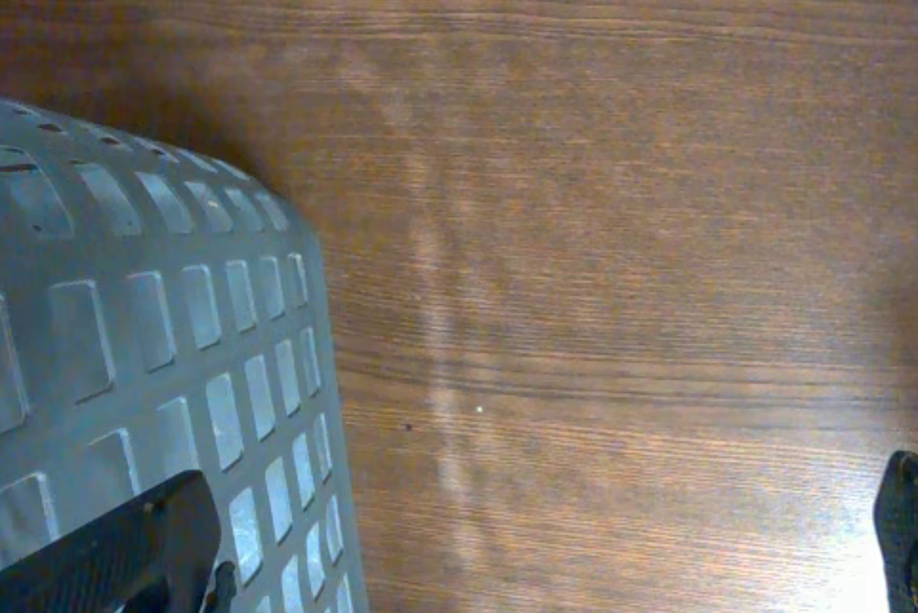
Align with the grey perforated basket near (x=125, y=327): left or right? Left
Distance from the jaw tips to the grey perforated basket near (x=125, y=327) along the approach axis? 5.8 centimeters
